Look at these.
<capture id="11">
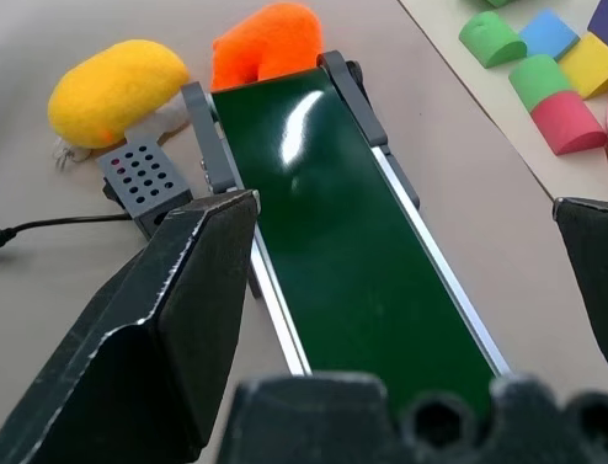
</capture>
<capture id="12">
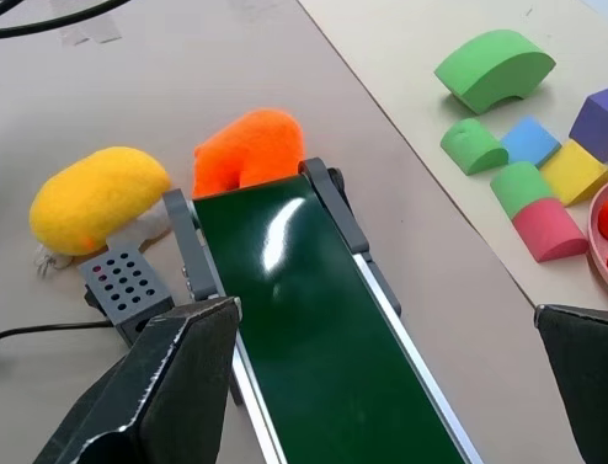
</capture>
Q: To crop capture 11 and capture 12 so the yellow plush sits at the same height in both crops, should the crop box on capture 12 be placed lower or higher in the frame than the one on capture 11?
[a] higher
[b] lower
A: b
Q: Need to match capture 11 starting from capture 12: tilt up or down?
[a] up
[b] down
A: b
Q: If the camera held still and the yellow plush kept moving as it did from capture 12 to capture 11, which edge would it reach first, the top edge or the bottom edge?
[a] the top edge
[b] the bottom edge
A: a
